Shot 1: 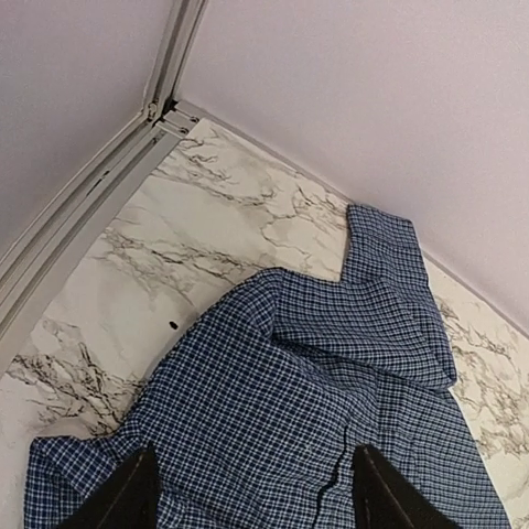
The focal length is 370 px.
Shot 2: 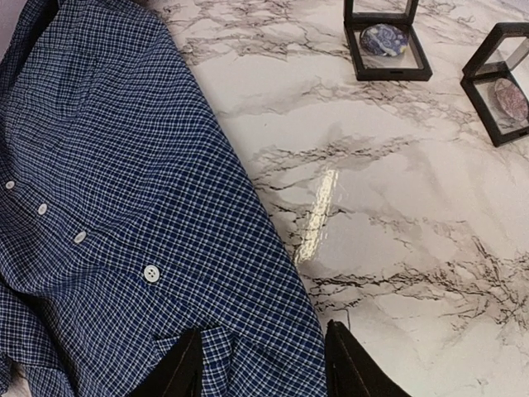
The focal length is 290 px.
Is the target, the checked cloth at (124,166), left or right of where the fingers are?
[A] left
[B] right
A
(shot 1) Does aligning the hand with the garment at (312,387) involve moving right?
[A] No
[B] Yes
B
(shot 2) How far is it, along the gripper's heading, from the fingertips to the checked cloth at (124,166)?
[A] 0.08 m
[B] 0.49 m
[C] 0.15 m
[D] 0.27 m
C
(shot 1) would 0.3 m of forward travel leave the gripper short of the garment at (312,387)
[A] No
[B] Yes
A
